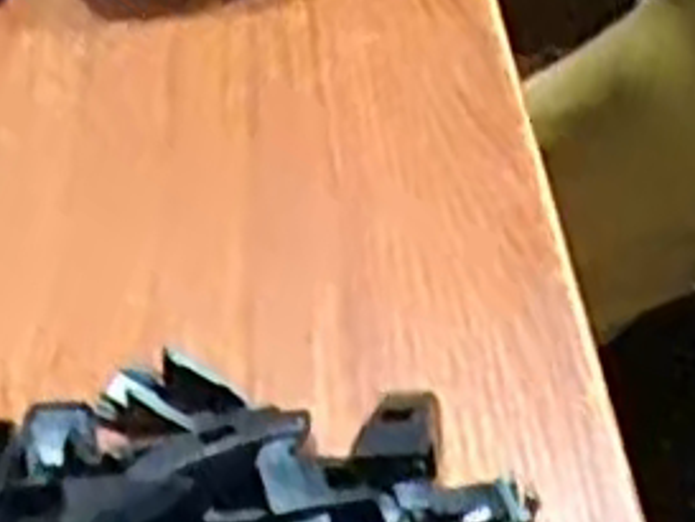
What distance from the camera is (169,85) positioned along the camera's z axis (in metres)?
0.53

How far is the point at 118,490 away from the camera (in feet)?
1.04

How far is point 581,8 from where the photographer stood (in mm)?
948

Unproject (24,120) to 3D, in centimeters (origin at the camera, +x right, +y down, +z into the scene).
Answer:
(-11.5, -5.1, 53.6)

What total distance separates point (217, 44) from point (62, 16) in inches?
3.02

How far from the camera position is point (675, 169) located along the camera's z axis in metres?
0.70

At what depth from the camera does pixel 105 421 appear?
0.39 m

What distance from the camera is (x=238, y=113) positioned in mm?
515

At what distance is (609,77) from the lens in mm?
646

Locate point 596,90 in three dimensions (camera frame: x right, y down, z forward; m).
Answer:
(0.116, -0.080, 0.652)

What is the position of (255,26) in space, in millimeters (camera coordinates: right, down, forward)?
(-34, -88, 542)

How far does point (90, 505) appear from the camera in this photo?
1.040ft

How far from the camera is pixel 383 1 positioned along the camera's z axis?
0.55m
